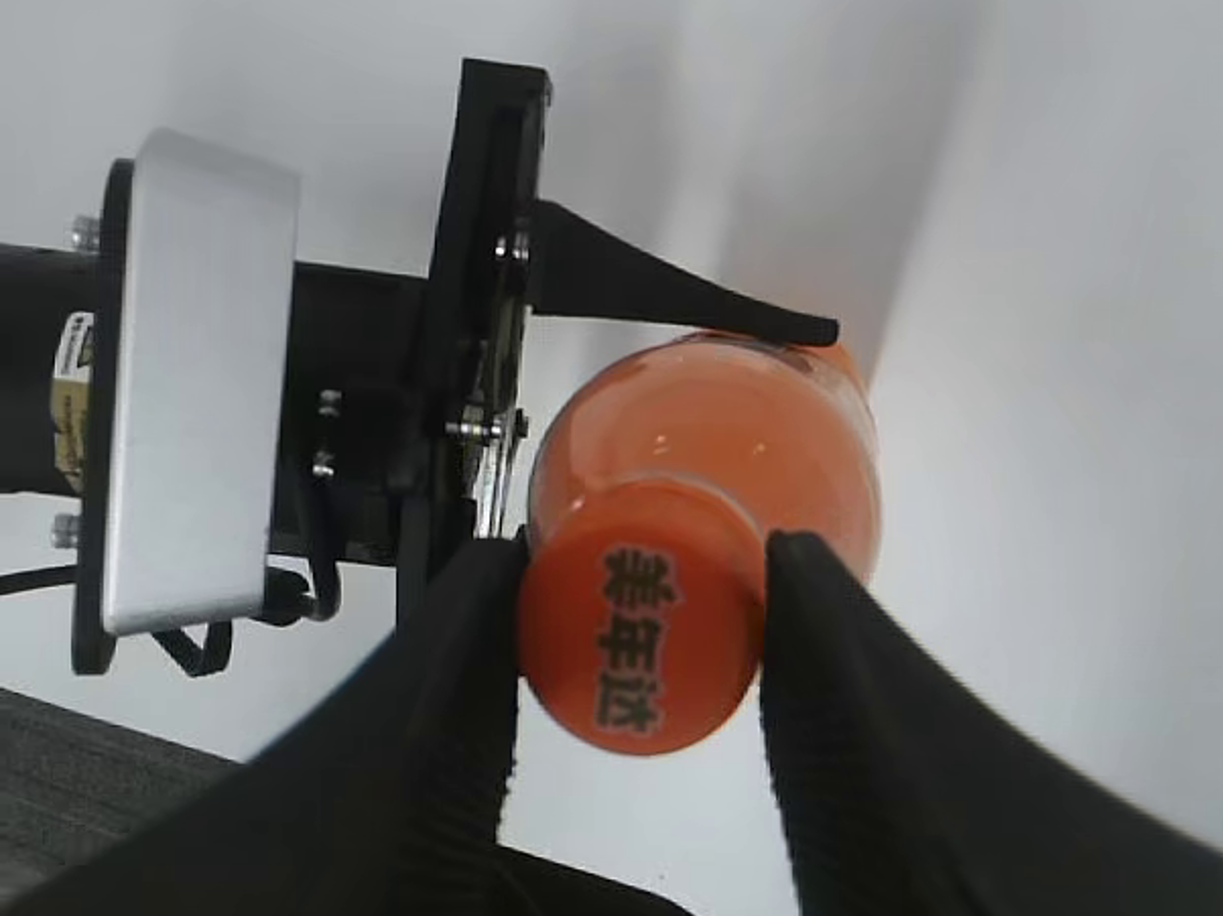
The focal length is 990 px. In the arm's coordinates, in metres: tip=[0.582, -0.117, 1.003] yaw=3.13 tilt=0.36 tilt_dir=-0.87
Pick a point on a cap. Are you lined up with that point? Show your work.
Cap: pixel (634, 644)
Going straight down, the gripper lands at: (644, 613)
Gap right in the image ≈ 0.000 m
Gap up in the image ≈ -0.002 m
Image right, in the arm's axes = (cos(yaw), sin(yaw)) = (cos(3.13), sin(3.13)) = (-1.000, 0.012)
Image up, in the arm's axes = (-sin(yaw), cos(yaw)) = (-0.012, -1.000)
Move = gap right · image right + gap up · image up = 0.000 · (-1.000, 0.012) + (-0.002) · (-0.012, -1.000) = (0.000, 0.002) m
Target = tip + move = (0.582, -0.117) + (0.000, 0.002) = (0.582, -0.115) m
Length of the move = √(0.000² + 0.002²) = 0.002 m
Lined up (within 0.02 m)? 0.002 < 0.02, so yes
